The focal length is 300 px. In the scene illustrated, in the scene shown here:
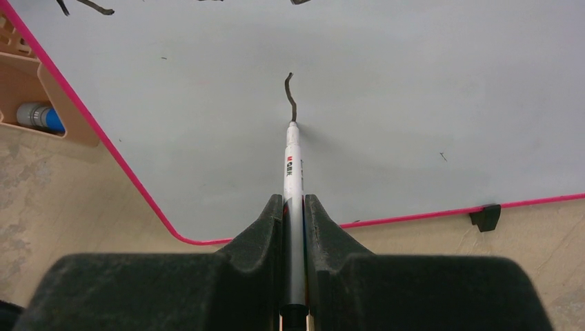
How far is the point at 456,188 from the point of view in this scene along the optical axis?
0.24 m

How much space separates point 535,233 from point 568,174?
2.79 inches

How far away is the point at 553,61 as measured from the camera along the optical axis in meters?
0.17

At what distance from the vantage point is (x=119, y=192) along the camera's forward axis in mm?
337

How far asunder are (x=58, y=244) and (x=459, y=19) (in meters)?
0.43

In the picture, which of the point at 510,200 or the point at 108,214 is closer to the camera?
the point at 510,200

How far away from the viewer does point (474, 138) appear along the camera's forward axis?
20.7cm

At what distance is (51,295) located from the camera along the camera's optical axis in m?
0.03

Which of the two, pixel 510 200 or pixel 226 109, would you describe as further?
pixel 510 200

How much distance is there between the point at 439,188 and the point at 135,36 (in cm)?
23.3

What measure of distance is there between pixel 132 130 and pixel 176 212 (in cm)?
8.4

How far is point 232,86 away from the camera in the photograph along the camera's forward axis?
0.18 m

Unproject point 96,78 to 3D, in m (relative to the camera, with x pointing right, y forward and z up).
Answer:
(-0.116, 0.170, 0.053)

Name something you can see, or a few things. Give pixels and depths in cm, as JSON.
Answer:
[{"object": "white marker", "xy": [293, 155], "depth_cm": 16.9}, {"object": "single short wavy stroke", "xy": [294, 110], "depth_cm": 18.9}]

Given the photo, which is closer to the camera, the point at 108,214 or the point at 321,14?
the point at 321,14

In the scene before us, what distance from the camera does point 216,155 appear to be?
0.694 ft

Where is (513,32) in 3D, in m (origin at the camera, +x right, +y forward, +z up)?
(0.117, 0.160, 0.075)

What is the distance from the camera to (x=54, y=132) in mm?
340
